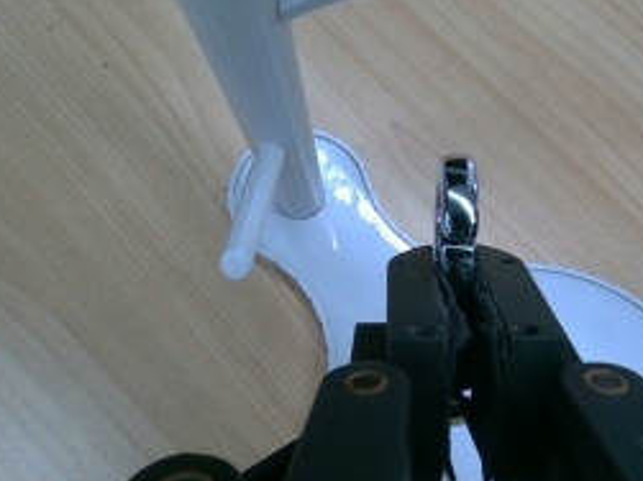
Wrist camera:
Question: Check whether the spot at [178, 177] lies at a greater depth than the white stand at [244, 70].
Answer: yes

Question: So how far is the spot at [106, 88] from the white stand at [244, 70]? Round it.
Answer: approximately 17 centimeters

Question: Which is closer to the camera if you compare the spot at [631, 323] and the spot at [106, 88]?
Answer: the spot at [631, 323]

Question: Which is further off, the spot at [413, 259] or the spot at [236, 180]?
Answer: the spot at [236, 180]

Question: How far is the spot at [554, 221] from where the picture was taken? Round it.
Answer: approximately 24 centimeters

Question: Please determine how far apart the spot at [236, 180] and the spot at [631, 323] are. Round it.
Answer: approximately 17 centimeters

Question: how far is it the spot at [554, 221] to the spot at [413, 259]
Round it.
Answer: approximately 15 centimeters

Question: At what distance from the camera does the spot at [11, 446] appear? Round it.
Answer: approximately 23 centimeters

